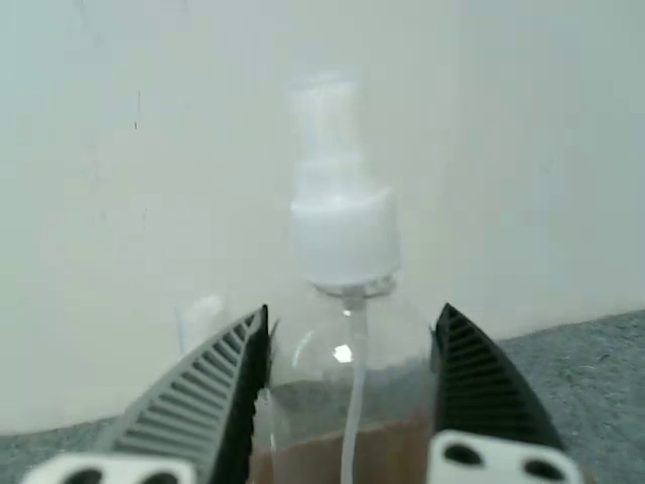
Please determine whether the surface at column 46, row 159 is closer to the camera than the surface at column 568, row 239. Yep
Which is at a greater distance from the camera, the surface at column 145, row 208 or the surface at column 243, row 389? The surface at column 145, row 208
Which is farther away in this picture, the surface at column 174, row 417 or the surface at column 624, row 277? The surface at column 624, row 277
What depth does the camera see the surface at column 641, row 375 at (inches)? 15.3in
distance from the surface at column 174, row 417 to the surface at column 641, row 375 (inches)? 17.1in
